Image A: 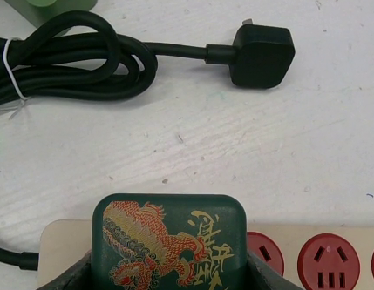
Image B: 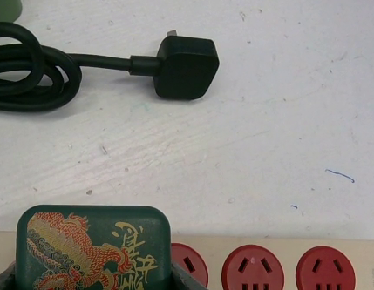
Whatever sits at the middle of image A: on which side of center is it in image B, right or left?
left

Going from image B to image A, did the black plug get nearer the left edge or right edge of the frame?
right edge

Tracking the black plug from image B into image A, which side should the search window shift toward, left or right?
right

